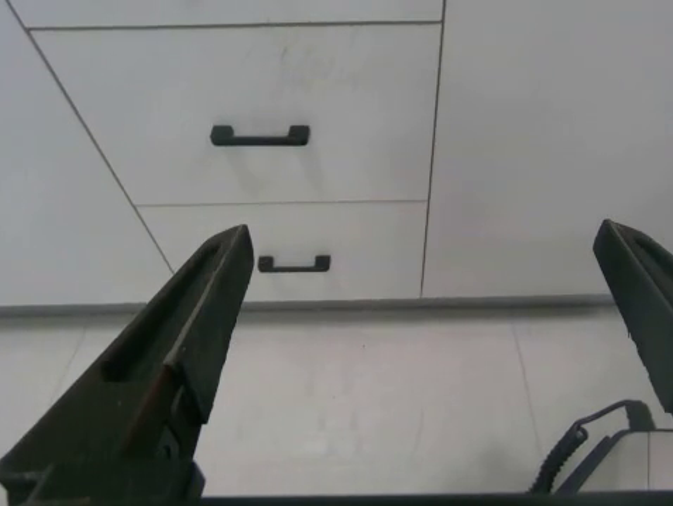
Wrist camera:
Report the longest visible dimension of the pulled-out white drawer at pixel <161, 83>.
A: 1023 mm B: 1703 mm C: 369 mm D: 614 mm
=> C: 369 mm
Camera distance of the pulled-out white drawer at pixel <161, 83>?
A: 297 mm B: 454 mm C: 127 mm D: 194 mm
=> B: 454 mm
